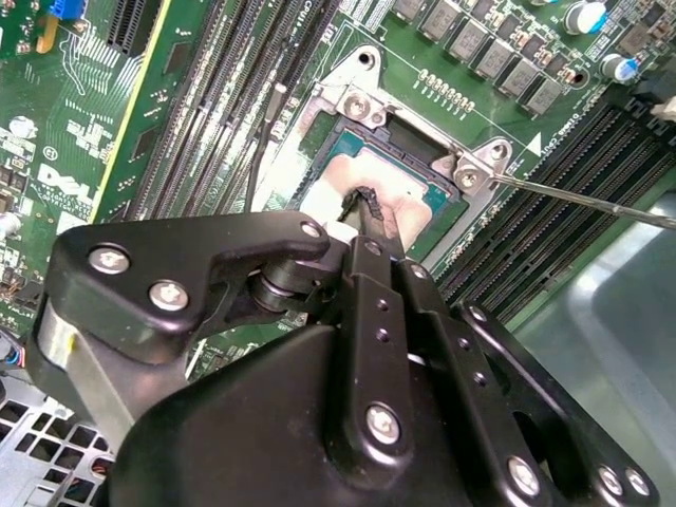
Compute the depth difference, point (590, 99) minus point (512, 483).
(A) 74mm
(B) 48mm

A

Can you tell how far point (540, 257) is from the camera?
(A) 167mm
(B) 268mm

A

Point (346, 257) or point (87, 318), which one's closer?
(A) point (87, 318)
(B) point (346, 257)

A

Find the distance between point (180, 224) and the camera.
(A) 305mm
(B) 559mm
(C) 166mm
(D) 91mm

D

how far away is point (457, 370) from the camera in this shot
(A) 187mm
(B) 40mm
(C) 86mm
(D) 407mm

C

